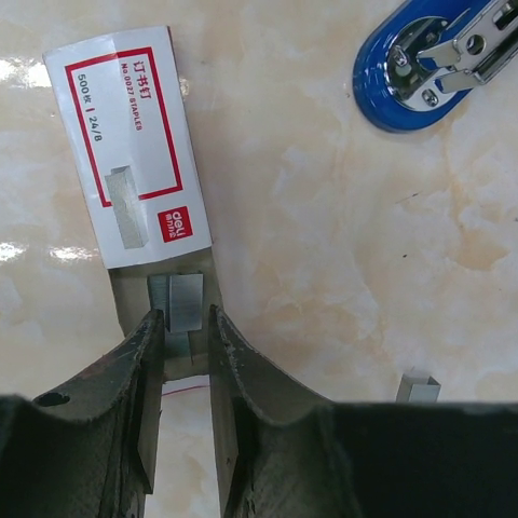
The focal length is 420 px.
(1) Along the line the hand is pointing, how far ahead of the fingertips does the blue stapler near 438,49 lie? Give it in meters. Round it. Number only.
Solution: 0.04
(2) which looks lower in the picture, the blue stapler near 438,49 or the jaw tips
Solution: the jaw tips
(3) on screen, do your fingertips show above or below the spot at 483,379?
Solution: above
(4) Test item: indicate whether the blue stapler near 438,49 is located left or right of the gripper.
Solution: right
